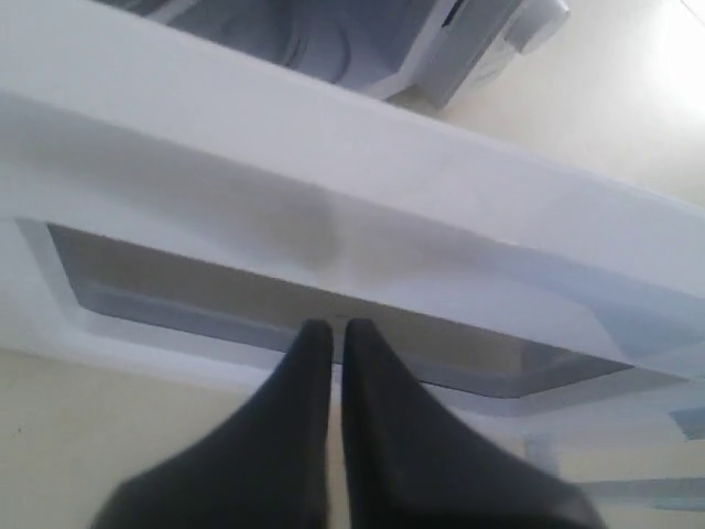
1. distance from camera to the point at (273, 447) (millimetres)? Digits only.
68
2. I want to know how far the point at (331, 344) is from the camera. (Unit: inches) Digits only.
4
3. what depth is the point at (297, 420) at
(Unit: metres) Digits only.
0.08
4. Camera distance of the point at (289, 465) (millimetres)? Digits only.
63
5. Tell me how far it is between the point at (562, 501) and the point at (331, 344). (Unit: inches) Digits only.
2
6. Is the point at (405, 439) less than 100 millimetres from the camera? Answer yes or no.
Yes.
